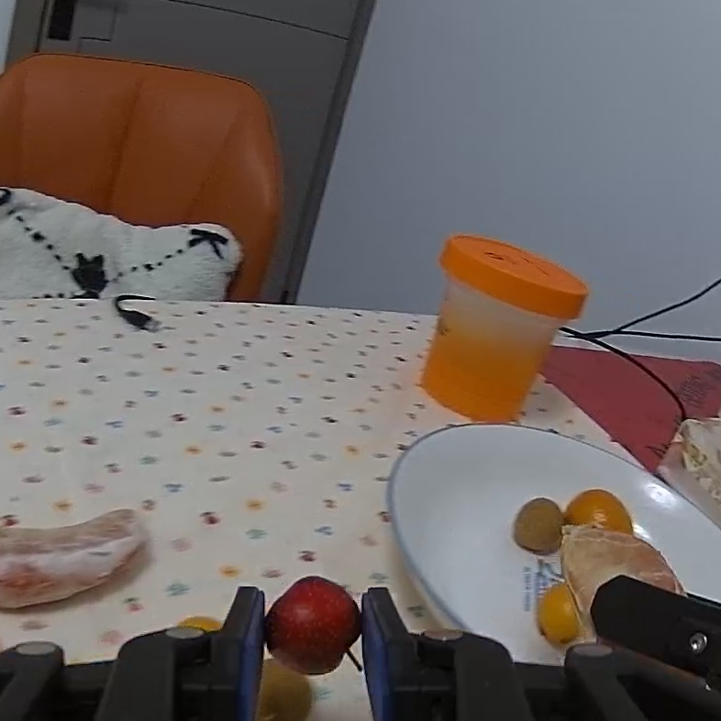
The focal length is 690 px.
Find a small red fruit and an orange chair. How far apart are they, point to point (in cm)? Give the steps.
Small red fruit: at (313, 624), depth ≈ 13.7 cm
Orange chair: at (123, 149), depth ≈ 83.5 cm
Difference across the image ≈ 50.4 cm
Depth difference = 83.5 - 13.7 = 69.8 cm
Straight-line distance = √(difference across the image² + depth difference²) = √(50.4² + 69.8²) = 86.1 cm
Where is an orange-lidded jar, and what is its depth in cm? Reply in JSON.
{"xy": [499, 328], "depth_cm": 42.1}
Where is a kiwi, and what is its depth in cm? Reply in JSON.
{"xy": [281, 700], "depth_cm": 20.2}
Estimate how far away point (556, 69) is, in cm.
105.7
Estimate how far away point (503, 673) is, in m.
0.091
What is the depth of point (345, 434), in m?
0.392
